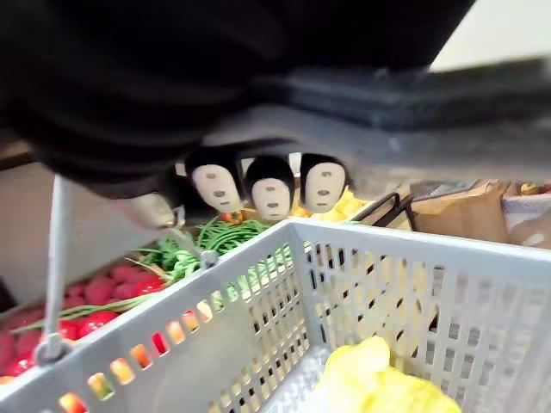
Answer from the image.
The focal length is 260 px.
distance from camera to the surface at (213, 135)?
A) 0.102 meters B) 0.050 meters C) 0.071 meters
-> C
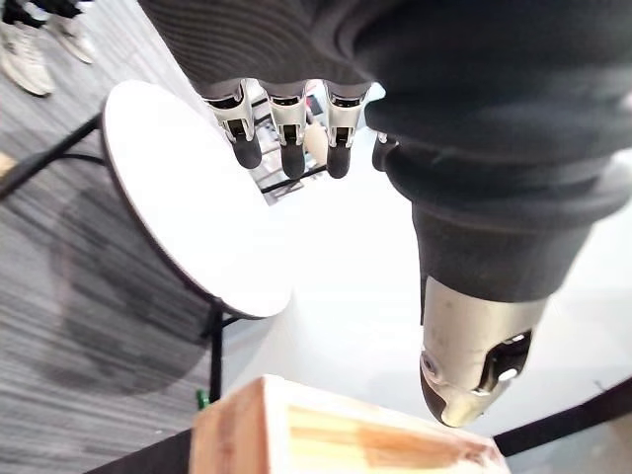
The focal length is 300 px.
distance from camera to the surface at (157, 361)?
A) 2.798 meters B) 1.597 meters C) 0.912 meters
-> C
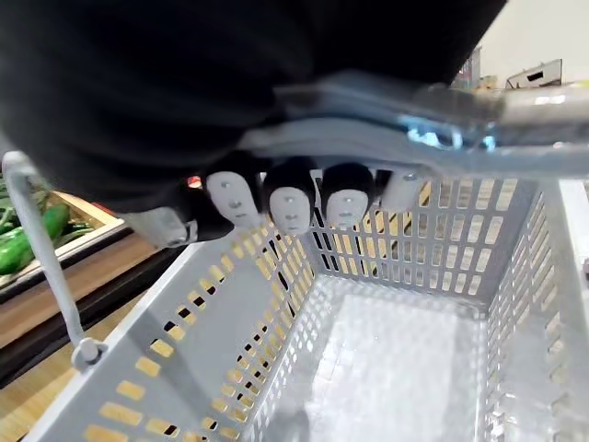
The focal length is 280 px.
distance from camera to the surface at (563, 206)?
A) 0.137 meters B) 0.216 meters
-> A
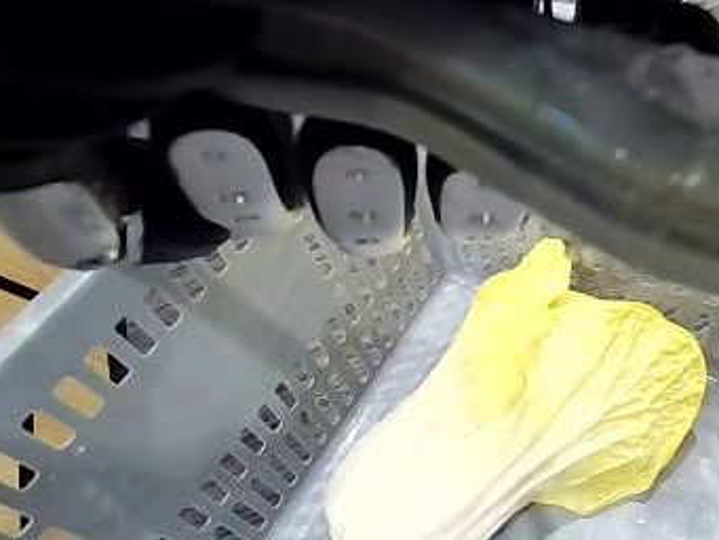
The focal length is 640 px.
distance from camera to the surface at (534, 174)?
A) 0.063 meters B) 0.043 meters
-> A
